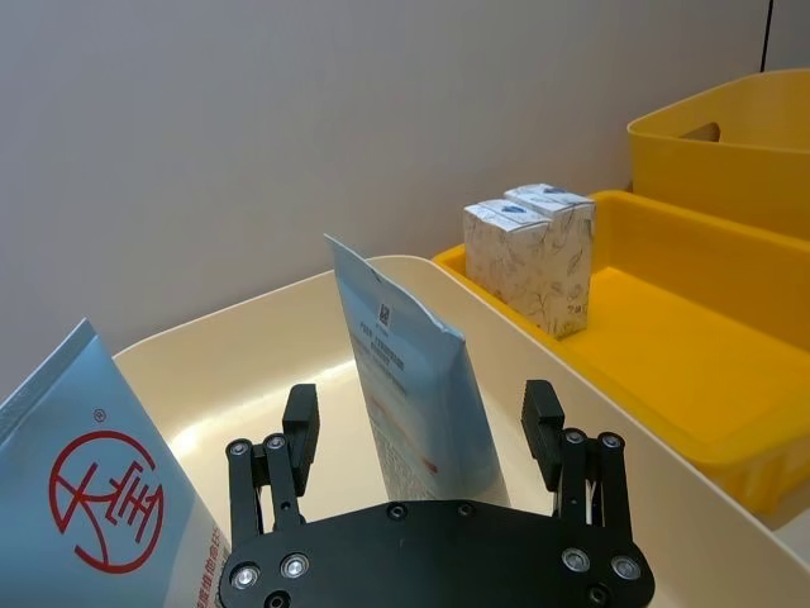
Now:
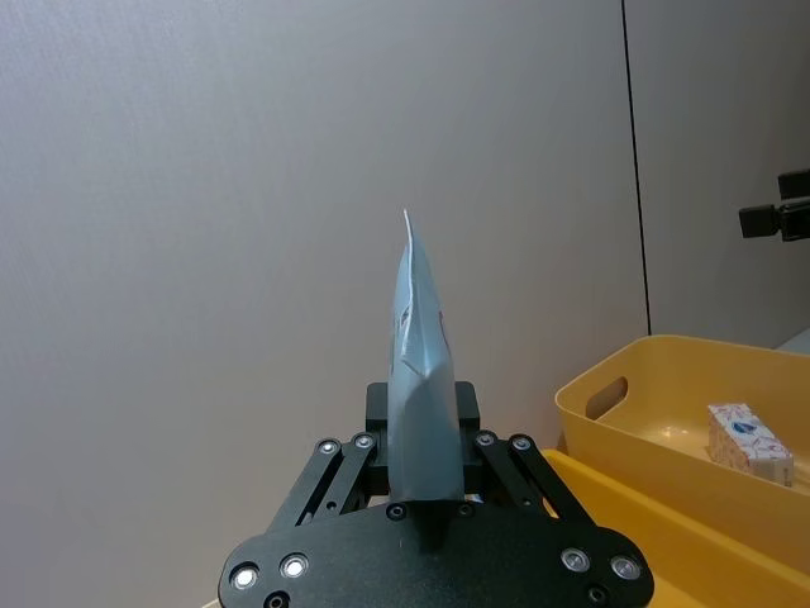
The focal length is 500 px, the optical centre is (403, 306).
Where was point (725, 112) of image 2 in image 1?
out of view
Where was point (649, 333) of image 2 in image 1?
[761, 71]
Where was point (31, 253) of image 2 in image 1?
out of view
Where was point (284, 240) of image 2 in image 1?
out of view
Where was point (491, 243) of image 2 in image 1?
out of view
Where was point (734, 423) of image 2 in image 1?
out of view
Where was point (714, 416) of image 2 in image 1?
out of view
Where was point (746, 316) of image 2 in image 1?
out of view
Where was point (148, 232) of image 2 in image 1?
out of view
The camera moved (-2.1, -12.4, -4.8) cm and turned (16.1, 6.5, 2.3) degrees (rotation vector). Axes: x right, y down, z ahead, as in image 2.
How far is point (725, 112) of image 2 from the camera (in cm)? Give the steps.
In image 1: out of view, so can't triangulate
Depth by eye ≈ 59.2 cm
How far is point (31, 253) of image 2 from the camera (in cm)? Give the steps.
In image 1: out of view, so can't triangulate
Depth by eye ≈ 29.2 cm
